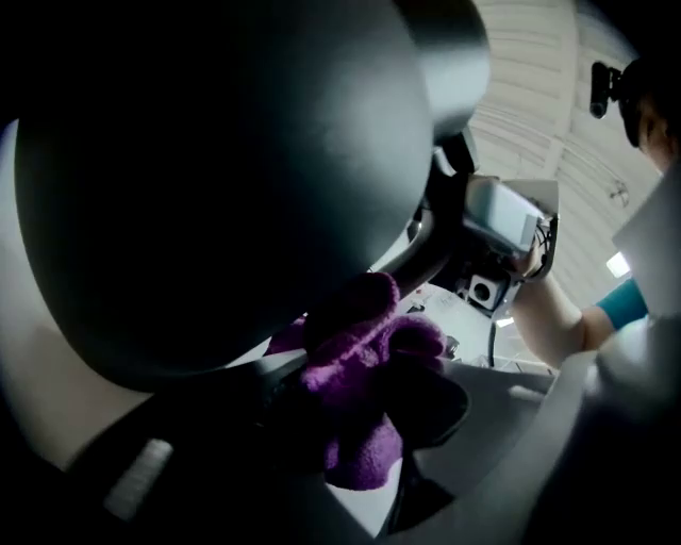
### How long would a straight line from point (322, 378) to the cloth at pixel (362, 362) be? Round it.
about 2 centimetres

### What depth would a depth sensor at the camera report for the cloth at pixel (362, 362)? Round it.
about 7 centimetres

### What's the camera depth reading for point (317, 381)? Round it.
about 7 centimetres

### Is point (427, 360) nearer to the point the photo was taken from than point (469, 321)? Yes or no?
yes

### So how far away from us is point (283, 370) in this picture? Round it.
about 6 centimetres

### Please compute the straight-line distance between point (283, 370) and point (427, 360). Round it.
about 7 centimetres

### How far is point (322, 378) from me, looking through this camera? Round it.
about 7 centimetres

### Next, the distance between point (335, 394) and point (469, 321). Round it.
about 485 centimetres

